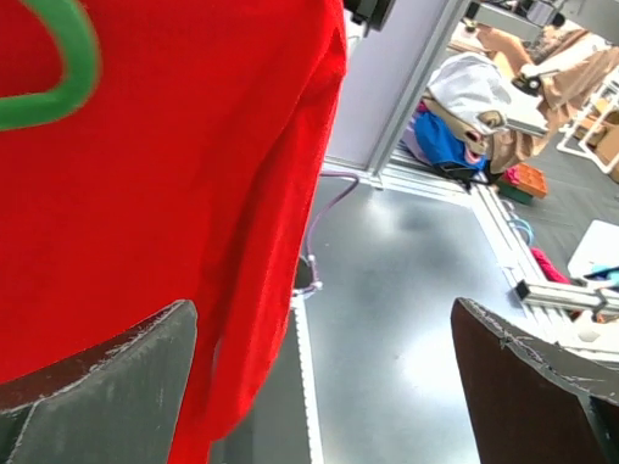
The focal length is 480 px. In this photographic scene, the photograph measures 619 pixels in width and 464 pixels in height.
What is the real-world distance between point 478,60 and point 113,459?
3.287ft

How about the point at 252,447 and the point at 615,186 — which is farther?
the point at 615,186

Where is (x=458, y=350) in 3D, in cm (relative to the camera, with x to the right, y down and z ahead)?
(4.5, 3.6, 14.1)

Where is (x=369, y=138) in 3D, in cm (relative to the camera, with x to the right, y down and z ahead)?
(11.0, -16.9, 86.6)

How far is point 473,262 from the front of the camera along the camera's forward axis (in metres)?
0.796

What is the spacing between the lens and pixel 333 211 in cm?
77.5

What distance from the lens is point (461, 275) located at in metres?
0.759

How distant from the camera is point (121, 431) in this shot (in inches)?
3.79

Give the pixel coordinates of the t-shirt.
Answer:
(154, 202)

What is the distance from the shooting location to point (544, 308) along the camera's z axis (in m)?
0.762

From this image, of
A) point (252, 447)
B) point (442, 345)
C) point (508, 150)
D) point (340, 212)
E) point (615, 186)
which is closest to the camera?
point (252, 447)

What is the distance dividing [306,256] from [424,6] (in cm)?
41.2

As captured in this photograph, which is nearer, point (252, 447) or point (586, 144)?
point (252, 447)

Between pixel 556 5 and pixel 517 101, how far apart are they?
43.7 centimetres

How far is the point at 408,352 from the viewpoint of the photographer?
60.3 cm

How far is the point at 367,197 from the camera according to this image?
2.738 ft

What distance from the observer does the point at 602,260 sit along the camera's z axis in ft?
7.912

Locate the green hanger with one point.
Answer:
(70,56)

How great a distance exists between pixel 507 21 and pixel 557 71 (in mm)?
560
